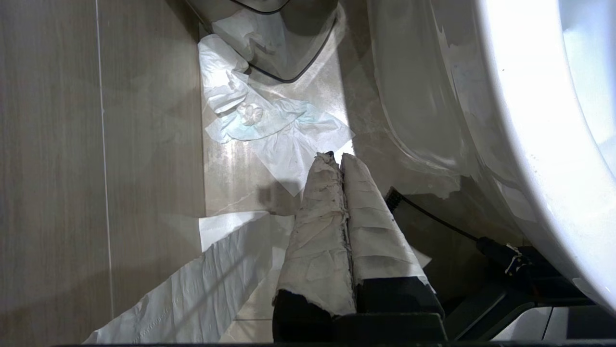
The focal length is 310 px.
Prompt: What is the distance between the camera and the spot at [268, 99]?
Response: 587 mm

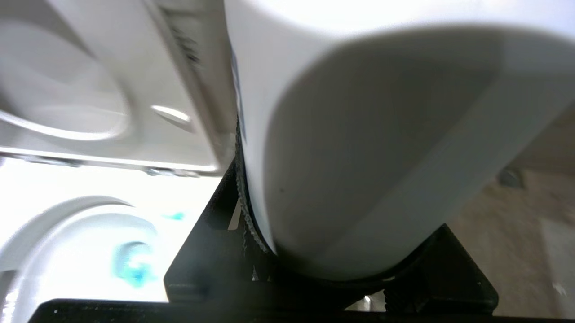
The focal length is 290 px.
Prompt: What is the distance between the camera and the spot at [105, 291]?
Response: 601 mm

